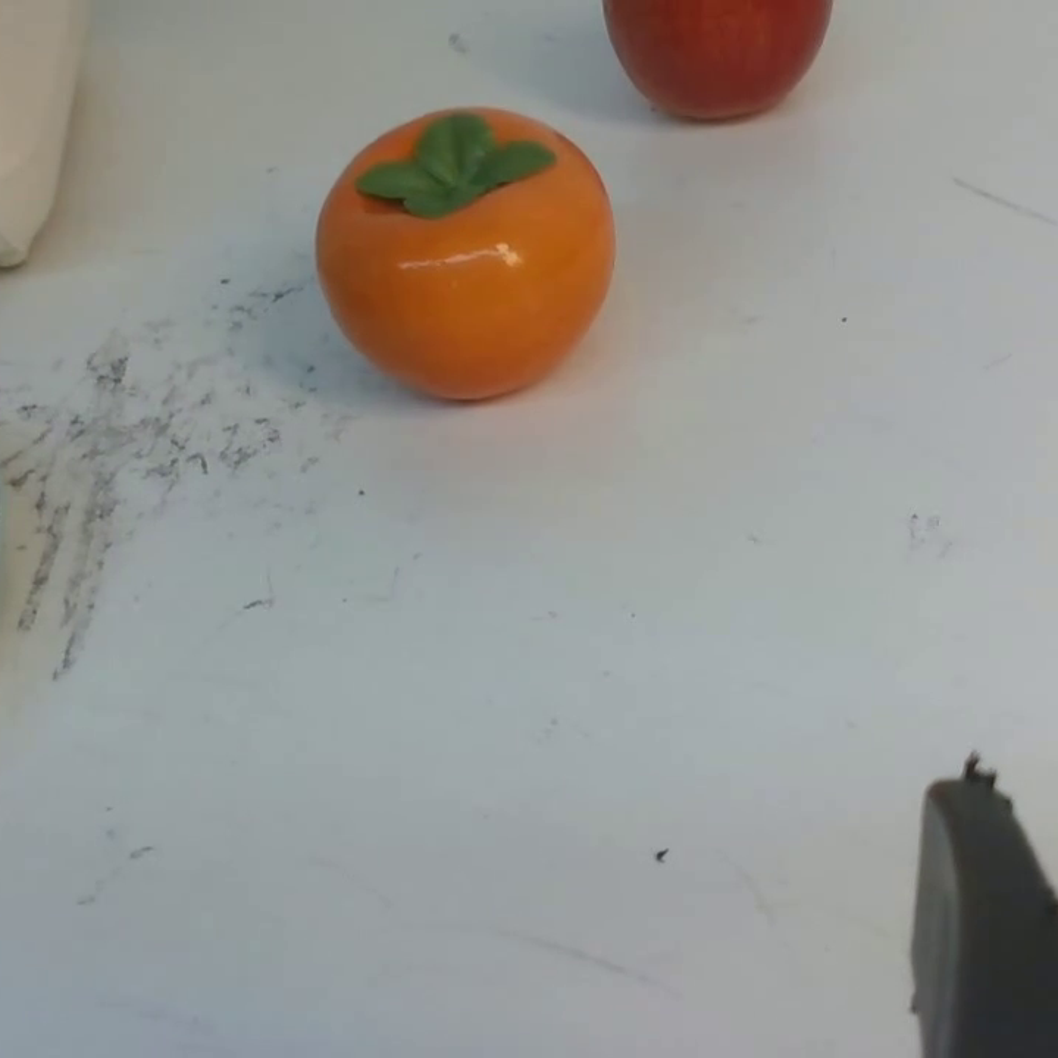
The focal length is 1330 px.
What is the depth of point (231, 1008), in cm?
25.2
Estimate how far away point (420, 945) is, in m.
0.256
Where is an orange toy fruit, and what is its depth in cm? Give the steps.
Position in the image: (465, 222)
Endpoints: (371, 361), (563, 137)
Size in pixels = √((563 − 371)² + (361 − 137)²) = 295 px
Physical size ≈ 8.1 cm
Depth = focal length × physical size ÷ size in pixels = 1330 × 8.1 ÷ 295 = 36.5 cm
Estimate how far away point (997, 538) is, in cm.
31.4
